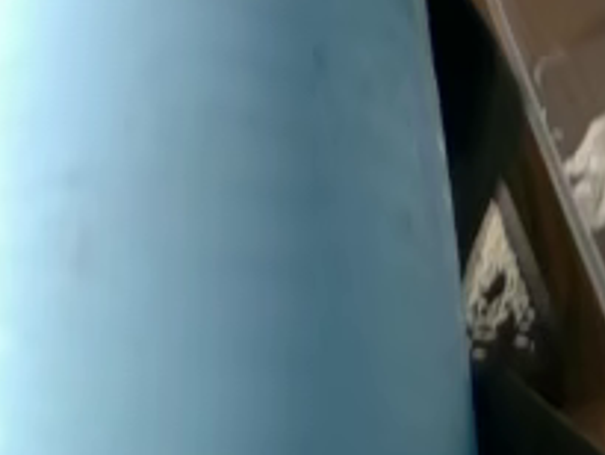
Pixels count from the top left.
1. Which one is closer up, the surface at x=603, y=288 or the surface at x=258, y=202?
the surface at x=258, y=202
2. How far into the scene is the surface at x=36, y=172, counting from the camera, in m?
approx. 0.080 m
3. What's the z-distance of the surface at x=293, y=379 from the camera, in m?
approx. 0.077 m
4. Checking: how far is the surface at x=355, y=418 from my camera right now, in m?
approx. 0.080 m
